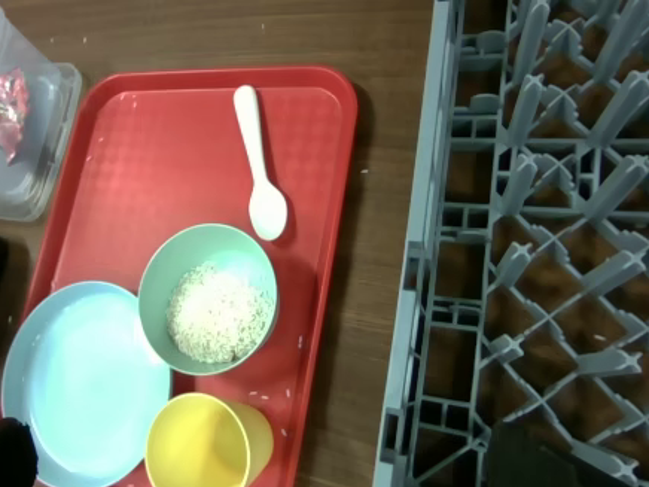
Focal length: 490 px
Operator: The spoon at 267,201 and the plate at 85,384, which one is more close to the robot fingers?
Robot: spoon
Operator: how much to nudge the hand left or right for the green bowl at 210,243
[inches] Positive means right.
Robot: -1.6
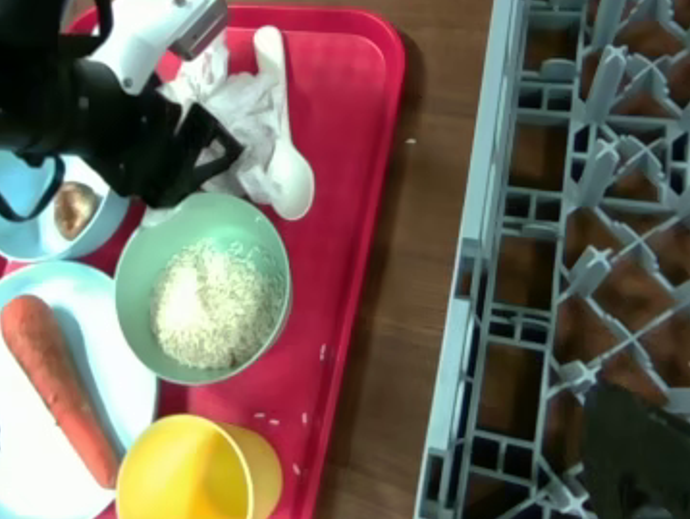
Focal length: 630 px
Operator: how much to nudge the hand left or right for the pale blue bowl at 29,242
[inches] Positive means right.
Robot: -7.3
